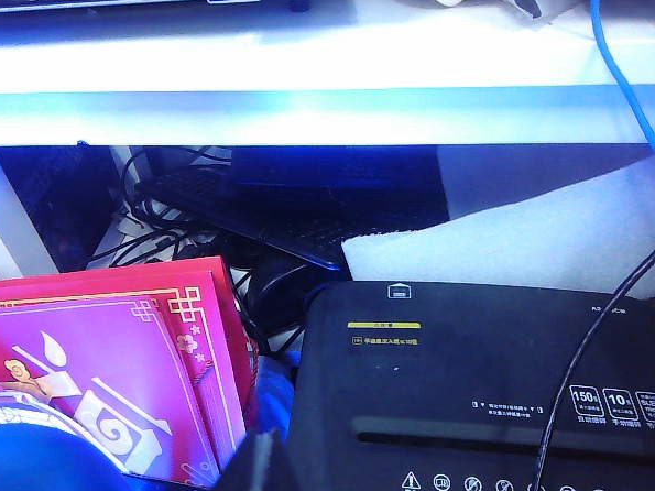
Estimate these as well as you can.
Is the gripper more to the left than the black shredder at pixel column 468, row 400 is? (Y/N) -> Y
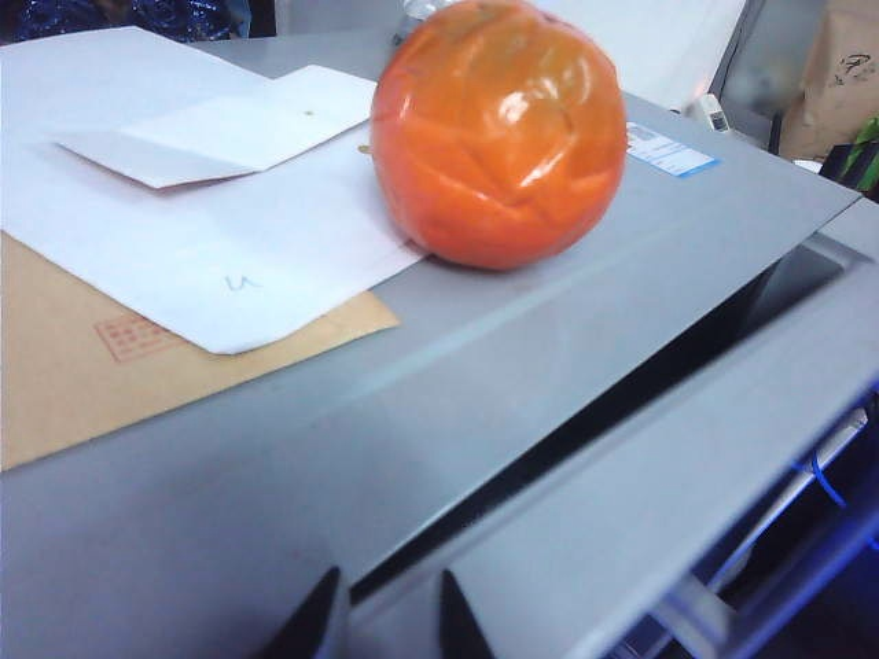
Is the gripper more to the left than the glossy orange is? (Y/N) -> Y
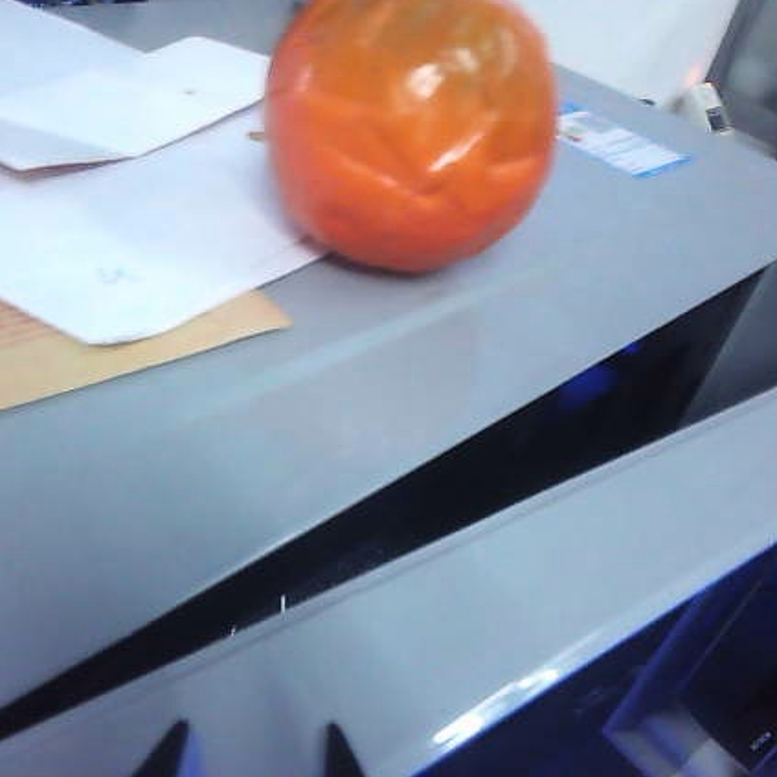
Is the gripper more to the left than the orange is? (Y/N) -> Y
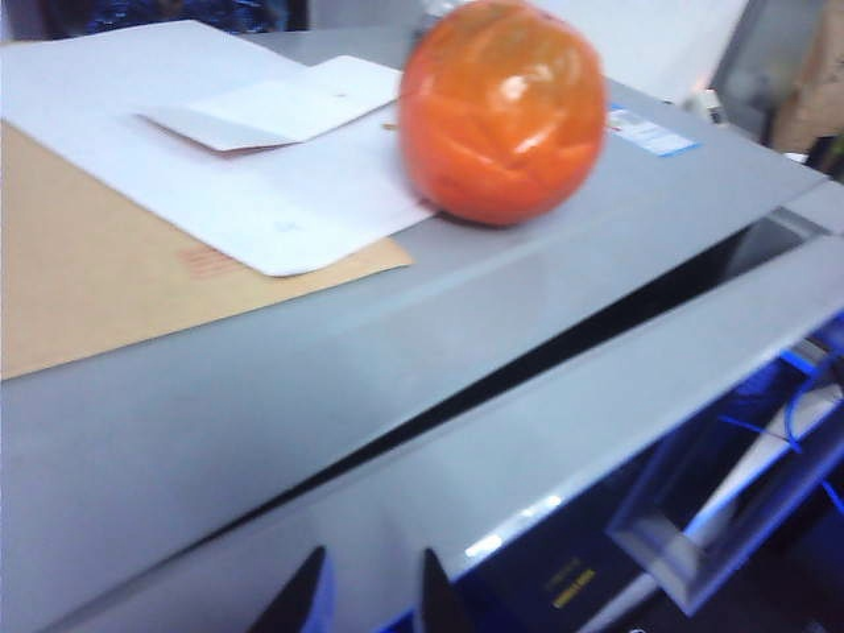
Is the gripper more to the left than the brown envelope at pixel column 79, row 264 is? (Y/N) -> N
